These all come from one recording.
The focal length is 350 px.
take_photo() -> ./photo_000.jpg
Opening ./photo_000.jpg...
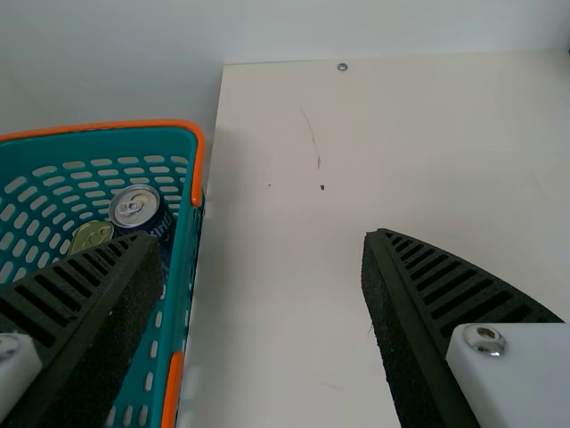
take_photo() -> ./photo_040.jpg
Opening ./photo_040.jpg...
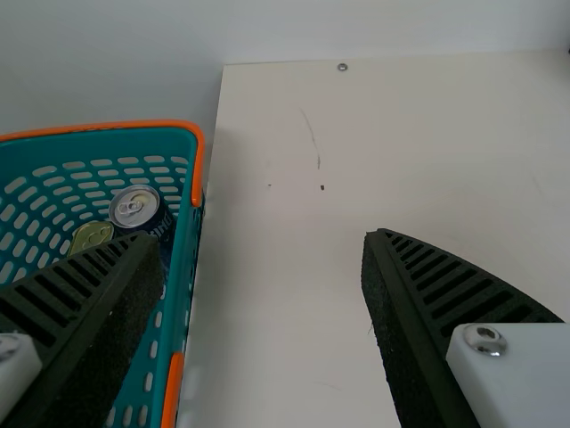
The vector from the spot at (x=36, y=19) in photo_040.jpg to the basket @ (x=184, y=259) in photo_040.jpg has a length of 411 mm.
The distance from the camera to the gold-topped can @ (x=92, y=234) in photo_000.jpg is 484 mm.
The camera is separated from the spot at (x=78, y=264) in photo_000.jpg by 95 mm.
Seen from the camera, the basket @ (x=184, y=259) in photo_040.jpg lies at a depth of 285 mm.
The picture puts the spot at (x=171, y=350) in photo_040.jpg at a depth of 239 mm.
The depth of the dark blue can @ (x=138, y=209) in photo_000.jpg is 367 mm.
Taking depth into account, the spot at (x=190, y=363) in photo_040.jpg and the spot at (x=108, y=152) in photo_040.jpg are 271 mm apart.
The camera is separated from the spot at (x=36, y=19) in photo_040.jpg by 449 mm.
